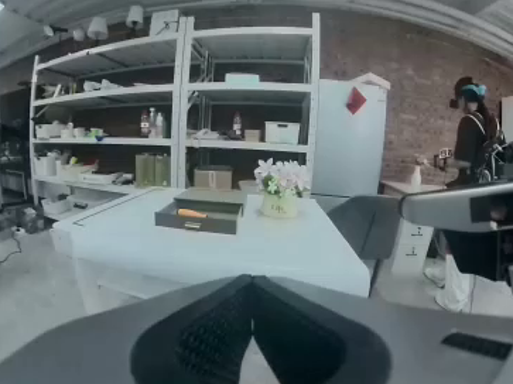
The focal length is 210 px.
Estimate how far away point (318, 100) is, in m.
1.374
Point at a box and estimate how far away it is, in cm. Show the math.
Location: (215, 175)
Edges: (194, 177), (231, 177)
Apparent size = 231 - 194 = 37 px
Actual size ≈ 27.6 cm
Distance from the camera = focal length × actual size / apparent size = 210 × 27.6 / 37 = 156.6 cm
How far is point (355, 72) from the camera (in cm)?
190.9
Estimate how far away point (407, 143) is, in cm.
191.1
